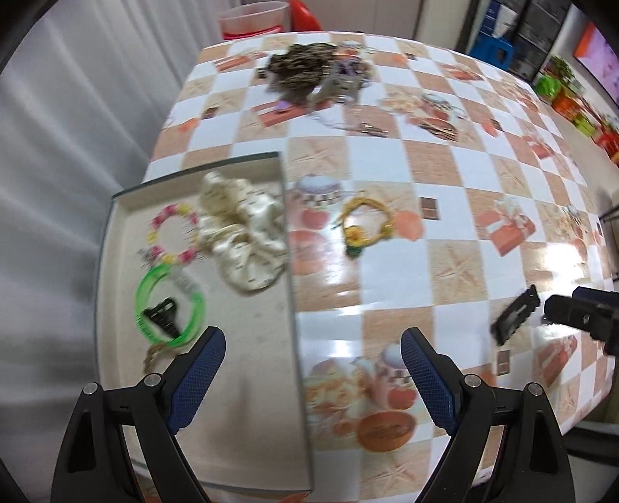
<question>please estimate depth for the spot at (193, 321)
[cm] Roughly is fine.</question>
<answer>19 cm from the camera.</answer>
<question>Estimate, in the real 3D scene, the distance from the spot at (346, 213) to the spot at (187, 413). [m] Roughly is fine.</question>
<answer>Around 0.20 m, point to point.</answer>
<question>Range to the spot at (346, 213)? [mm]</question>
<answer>Somewhere near 228 mm.</answer>
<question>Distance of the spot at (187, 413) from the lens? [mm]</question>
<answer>About 65 mm.</answer>
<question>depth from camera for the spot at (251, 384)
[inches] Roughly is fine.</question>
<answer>Estimated at 7 in.</answer>
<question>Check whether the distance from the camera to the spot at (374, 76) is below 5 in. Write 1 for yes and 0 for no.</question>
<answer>0</answer>
